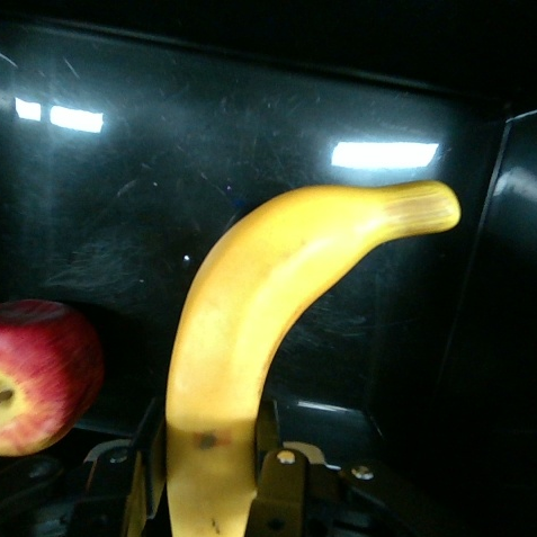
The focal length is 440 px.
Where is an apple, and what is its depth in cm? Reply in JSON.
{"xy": [17, 372], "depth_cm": 17.9}
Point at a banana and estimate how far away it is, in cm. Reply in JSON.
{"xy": [295, 247], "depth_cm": 13.1}
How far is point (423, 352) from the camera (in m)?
0.246
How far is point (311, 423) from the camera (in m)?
0.253
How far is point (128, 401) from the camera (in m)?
0.251
